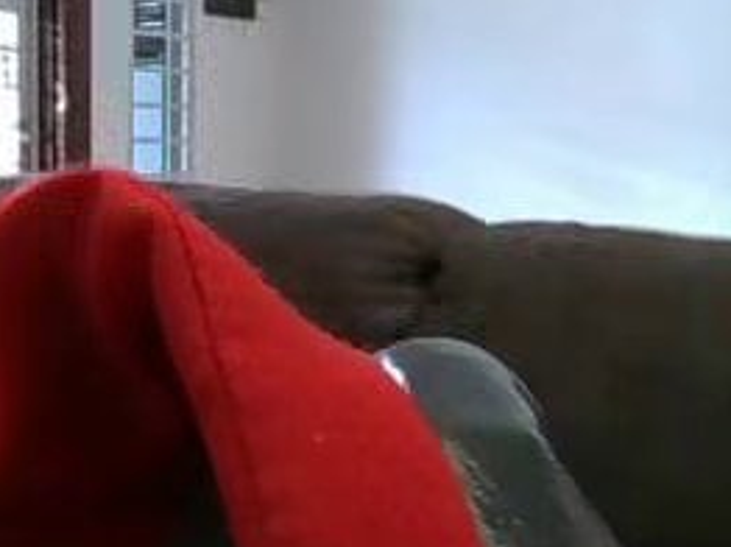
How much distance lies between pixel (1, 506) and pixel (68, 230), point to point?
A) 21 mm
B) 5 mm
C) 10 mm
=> A
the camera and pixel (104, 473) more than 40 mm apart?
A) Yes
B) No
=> A
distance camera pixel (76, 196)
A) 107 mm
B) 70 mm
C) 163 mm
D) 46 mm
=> B
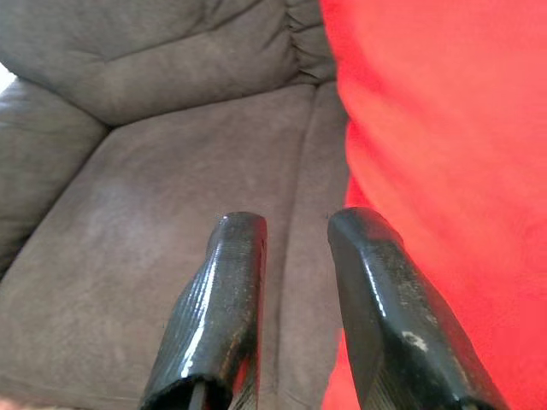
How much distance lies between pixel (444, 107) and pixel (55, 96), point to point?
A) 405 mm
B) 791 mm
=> B
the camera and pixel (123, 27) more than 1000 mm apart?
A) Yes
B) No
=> B
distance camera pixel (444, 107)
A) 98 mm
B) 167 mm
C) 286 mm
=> C
